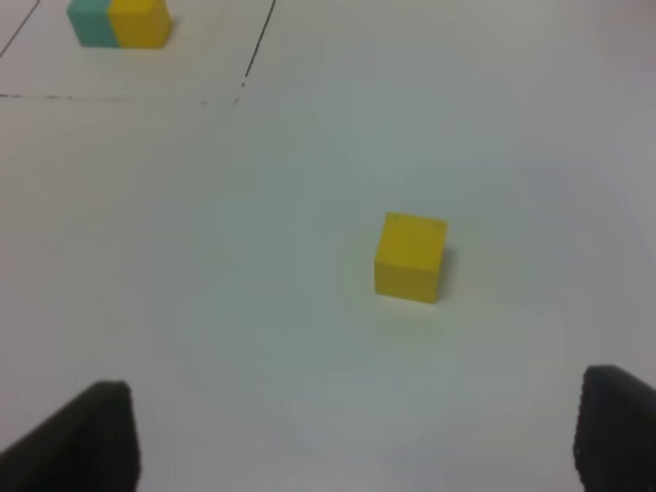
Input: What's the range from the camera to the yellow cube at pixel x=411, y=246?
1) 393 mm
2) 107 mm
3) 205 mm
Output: 1) 393 mm
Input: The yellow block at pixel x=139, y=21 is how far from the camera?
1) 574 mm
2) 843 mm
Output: 1) 574 mm
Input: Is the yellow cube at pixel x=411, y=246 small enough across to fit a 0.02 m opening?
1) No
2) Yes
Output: 1) No
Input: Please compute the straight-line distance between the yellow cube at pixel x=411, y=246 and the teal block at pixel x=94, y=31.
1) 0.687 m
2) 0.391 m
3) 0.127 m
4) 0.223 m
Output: 2) 0.391 m
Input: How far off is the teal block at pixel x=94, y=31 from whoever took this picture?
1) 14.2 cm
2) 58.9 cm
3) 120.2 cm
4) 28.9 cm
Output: 2) 58.9 cm
